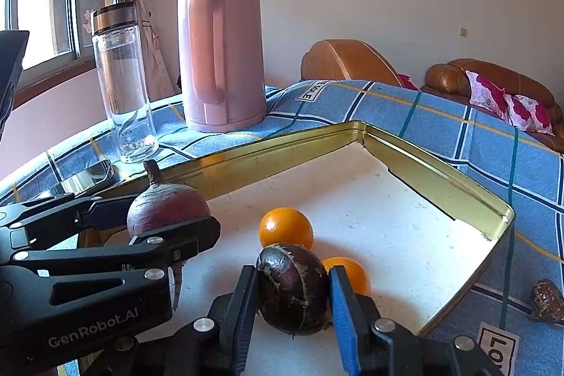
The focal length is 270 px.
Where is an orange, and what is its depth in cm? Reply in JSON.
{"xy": [286, 225], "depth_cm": 17.0}
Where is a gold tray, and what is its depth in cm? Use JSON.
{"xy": [220, 173], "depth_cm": 23.0}
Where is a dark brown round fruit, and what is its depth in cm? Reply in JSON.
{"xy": [293, 284], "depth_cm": 10.8}
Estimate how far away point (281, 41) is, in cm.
205.4
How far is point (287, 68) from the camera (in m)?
2.210
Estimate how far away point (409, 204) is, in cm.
23.4
